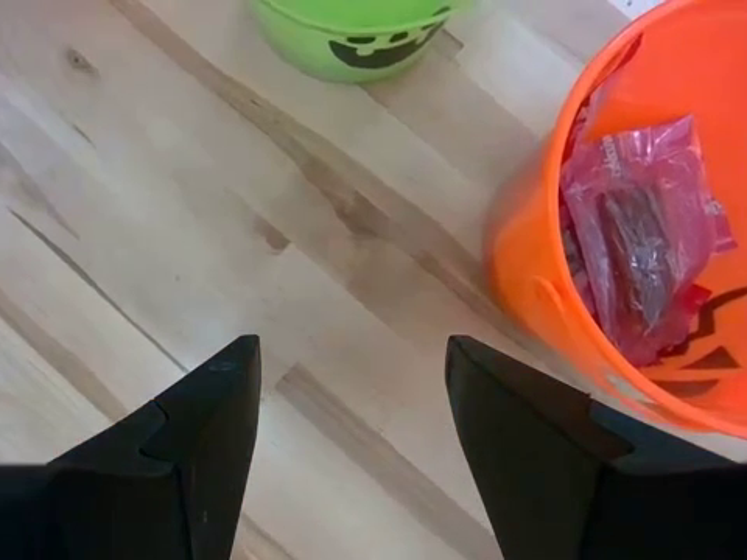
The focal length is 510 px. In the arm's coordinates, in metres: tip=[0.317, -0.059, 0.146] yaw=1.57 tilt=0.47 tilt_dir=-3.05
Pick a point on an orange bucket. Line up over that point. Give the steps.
Orange bucket: at (722, 67)
Spot straight below the gripper: (352, 346)
Offset right in the picture ≈ 0.141 m
Offset up in the picture ≈ 0.108 m
Picture right, in the arm's axes = (cos(yaw), sin(yaw)) = (cos(1.57), sin(1.57)) = (0.001, 1.000)
Picture up, in the arm's axes = (-sin(yaw), cos(yaw)) = (-1.000, 0.001)
Move = offset right × picture right + offset up × picture up = 0.141 × (0.001, 1.000) + 0.108 × (-1.000, 0.001) = (-0.108, 0.141) m
Target = tip + move = (0.317, -0.059) + (-0.108, 0.141) = (0.209, 0.082) m
Distance to move = √((-0.108)² + 0.141²) = 0.178 m
Lined up to begin with (within 0.02 m)? 0.178 ≥ 0.02, so no
